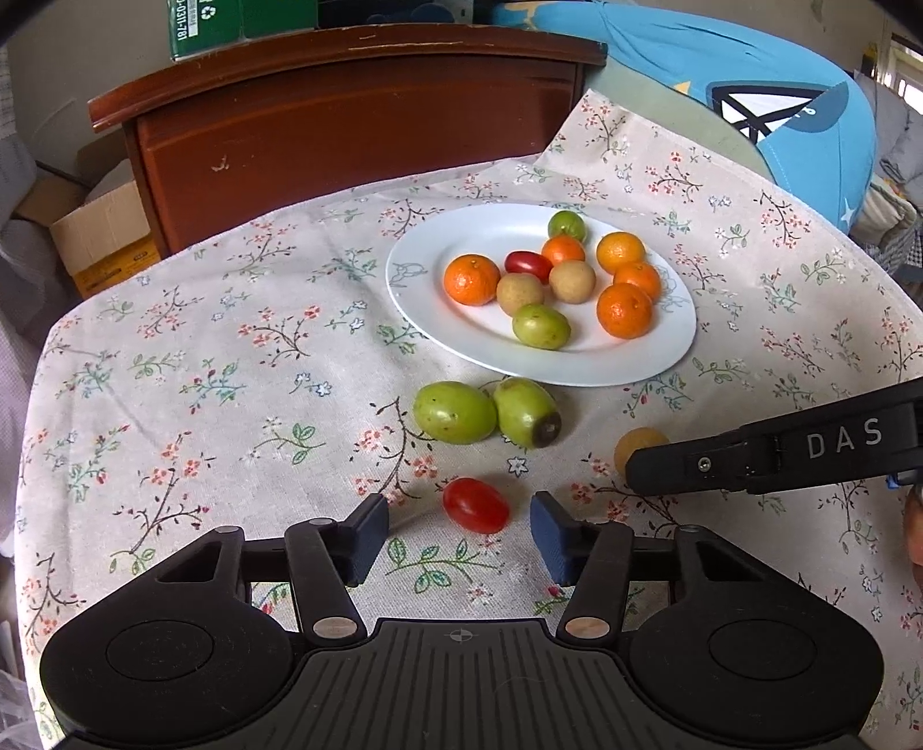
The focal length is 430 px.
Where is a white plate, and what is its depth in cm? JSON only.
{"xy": [416, 277], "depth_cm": 25.8}
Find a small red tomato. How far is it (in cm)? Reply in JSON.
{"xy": [475, 505], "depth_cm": 15.6}
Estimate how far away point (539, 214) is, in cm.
32.7
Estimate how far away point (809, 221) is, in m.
0.247
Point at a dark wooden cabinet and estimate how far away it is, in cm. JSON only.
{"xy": [345, 116], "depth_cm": 29.6}
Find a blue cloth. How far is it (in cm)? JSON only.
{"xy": [778, 104], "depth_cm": 22.0}
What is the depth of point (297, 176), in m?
0.316
